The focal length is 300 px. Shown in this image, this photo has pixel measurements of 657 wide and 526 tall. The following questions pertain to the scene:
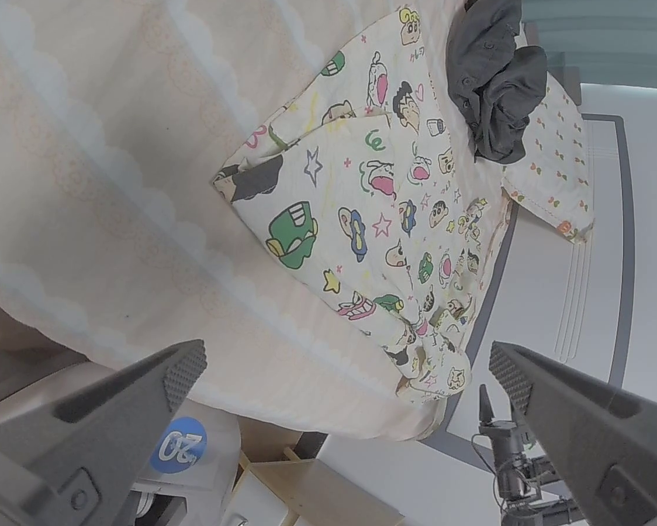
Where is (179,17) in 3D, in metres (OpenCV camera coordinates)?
(-0.084, -0.126, 0.119)

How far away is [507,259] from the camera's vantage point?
927mm

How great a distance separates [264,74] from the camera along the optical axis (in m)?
0.171

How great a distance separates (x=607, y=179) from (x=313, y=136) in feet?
4.115

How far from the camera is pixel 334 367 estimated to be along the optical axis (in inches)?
12.78

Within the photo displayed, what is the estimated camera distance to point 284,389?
0.280 meters

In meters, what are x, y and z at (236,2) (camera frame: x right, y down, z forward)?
(-0.060, -0.154, 0.137)

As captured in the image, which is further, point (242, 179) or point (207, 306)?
point (207, 306)

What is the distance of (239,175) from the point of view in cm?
16.8

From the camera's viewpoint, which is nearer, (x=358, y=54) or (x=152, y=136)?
(x=152, y=136)

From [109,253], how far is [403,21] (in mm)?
324

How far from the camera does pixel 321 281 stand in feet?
0.790

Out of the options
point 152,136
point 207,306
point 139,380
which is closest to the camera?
point 139,380

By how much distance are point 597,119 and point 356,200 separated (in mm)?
1478

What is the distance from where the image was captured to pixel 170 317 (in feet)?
0.587

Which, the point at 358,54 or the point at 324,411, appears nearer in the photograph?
the point at 358,54

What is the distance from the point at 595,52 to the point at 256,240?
6.061 ft

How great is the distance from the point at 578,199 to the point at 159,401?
3.652ft

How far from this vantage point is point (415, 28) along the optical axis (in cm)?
25.7

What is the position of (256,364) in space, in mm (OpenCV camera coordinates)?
(-58, 83, 243)

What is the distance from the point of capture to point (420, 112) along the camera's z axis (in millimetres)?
326

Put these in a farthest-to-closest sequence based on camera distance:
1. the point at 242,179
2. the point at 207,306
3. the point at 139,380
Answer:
the point at 207,306 → the point at 242,179 → the point at 139,380

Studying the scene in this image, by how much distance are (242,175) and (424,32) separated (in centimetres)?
32.7
